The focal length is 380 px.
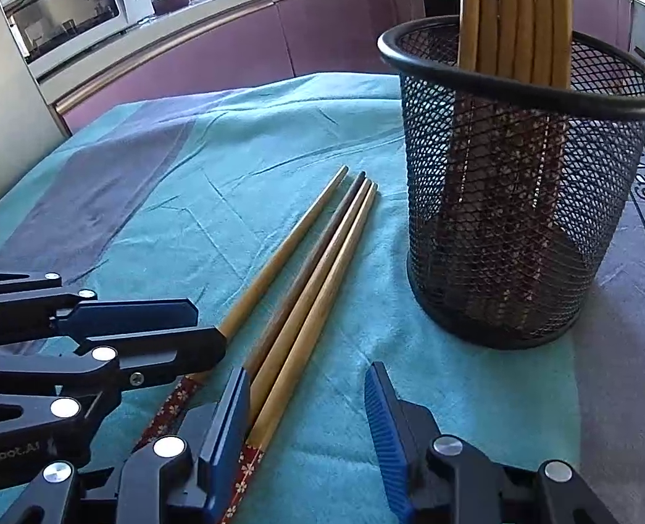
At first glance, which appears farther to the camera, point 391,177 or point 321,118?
point 321,118

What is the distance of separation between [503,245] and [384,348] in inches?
2.25

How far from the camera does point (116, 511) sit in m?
0.052

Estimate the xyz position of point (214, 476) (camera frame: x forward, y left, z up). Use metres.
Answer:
(0.069, 0.023, -0.045)

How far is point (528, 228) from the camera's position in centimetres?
9.1

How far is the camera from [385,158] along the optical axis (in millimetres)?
216

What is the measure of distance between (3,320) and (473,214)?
0.166 m

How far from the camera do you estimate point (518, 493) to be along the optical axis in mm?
60

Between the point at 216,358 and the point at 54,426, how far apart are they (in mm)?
72

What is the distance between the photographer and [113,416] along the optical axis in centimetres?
12.9

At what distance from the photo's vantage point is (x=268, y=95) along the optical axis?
1.012ft

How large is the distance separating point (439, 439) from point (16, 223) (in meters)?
0.390

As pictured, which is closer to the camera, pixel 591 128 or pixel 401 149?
pixel 591 128

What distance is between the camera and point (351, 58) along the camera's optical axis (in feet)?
4.590

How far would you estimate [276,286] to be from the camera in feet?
0.537

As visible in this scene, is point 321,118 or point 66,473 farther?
point 321,118

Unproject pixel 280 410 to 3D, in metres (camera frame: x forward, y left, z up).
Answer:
(0.121, 0.014, -0.050)
